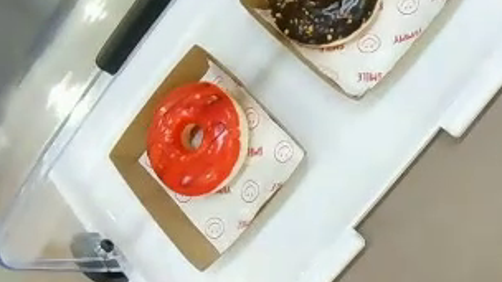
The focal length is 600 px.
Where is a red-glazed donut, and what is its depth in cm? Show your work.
Pixel: (200, 131)
Opposite edges: (198, 83), (198, 195)
Size in pixels = 195 − 83 = 112 px
True size ≈ 9.1 cm
Distance = focal length × true size / size in pixels = 600 × 9.1 / 112 = 48.8 cm
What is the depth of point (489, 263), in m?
0.416
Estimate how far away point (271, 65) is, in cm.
49.5
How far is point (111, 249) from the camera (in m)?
0.486
